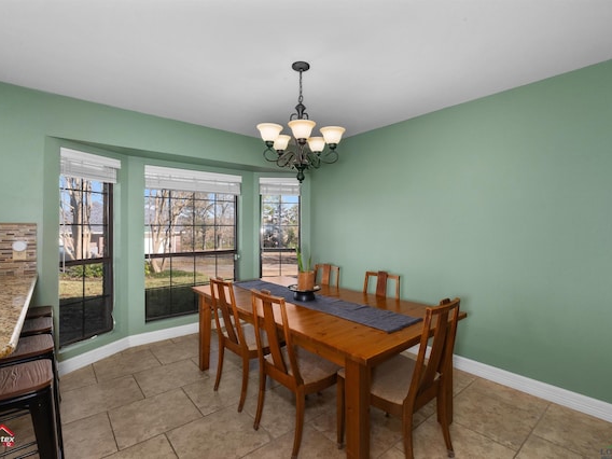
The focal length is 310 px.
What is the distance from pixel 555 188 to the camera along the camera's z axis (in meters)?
2.40

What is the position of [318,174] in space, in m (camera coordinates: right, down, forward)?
(0.18, -0.79, 4.40)

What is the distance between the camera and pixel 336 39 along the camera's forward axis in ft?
6.31

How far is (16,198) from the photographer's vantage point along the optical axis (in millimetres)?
2500

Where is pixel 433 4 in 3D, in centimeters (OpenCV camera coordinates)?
(67, -118, 163)

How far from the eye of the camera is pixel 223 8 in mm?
1655

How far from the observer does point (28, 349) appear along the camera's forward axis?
5.75ft

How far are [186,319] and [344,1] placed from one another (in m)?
3.61

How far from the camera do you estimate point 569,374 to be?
7.66 ft

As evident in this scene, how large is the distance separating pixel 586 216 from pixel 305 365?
7.50ft

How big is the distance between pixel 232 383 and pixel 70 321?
1.75 meters

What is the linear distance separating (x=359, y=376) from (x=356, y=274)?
2.37 m

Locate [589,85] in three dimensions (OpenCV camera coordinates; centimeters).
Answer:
(206, -104, 226)

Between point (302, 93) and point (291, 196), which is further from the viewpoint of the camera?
point (291, 196)

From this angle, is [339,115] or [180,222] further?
[180,222]

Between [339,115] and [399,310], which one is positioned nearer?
[399,310]

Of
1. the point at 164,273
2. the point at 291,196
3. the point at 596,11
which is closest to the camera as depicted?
the point at 596,11

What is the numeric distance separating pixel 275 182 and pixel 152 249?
1791mm

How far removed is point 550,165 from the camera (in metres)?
2.43

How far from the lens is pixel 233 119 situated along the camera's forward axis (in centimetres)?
330

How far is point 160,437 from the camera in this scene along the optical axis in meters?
1.97

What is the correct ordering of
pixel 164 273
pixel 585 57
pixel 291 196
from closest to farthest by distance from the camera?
pixel 585 57
pixel 164 273
pixel 291 196

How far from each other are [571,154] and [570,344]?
1421 mm
